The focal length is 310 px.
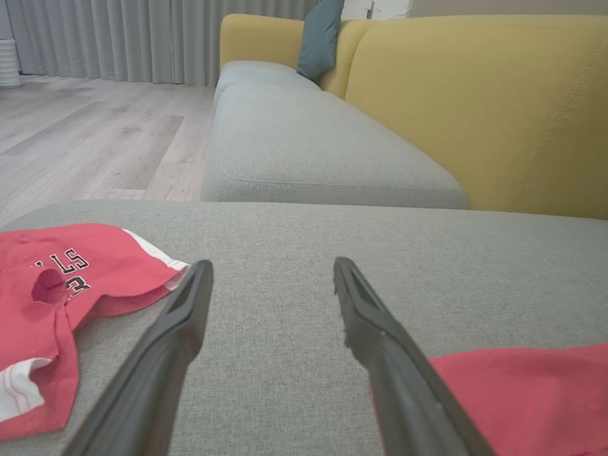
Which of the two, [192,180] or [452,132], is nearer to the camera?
[452,132]

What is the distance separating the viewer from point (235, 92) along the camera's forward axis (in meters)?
1.235

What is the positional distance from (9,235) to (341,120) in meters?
0.860

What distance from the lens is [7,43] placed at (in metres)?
2.233

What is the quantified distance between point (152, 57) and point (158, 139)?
2.083m

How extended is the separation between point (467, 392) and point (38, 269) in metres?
0.311

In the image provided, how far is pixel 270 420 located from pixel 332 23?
1.899 m

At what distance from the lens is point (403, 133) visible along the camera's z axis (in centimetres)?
103.0

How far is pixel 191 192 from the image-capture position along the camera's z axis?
1220 millimetres

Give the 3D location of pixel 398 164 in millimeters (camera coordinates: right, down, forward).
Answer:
(202, -136, 699)

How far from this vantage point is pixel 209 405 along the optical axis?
177mm

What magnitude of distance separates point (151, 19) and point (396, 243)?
3732mm

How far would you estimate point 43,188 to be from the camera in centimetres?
107.2

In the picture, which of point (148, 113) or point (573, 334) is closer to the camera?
point (573, 334)

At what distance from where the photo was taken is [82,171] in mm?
1228

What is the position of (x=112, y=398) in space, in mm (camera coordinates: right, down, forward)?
(-38, 34, 55)

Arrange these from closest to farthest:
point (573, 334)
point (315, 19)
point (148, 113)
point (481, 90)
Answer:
point (573, 334) < point (481, 90) < point (315, 19) < point (148, 113)

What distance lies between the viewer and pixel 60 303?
0.677 ft

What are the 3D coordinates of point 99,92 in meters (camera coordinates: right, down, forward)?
(-1.785, -1.190, 2.543)

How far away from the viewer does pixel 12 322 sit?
0.187 meters

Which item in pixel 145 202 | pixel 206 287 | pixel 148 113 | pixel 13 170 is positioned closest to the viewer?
pixel 206 287

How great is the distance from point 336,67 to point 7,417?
184.0 centimetres

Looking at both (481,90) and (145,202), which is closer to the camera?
(145,202)
